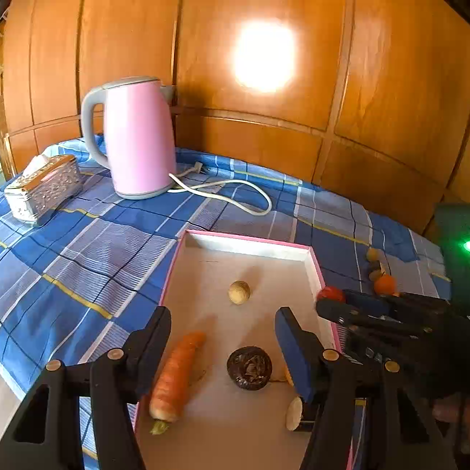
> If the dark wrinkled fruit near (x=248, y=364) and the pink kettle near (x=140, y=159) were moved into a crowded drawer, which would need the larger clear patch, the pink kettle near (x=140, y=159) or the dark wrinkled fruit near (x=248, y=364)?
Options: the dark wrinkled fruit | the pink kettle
the pink kettle
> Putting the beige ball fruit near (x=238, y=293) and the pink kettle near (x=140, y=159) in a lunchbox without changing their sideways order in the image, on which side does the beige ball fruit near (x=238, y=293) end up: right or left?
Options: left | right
right
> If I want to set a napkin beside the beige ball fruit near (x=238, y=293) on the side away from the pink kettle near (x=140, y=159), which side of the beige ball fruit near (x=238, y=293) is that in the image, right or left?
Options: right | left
right
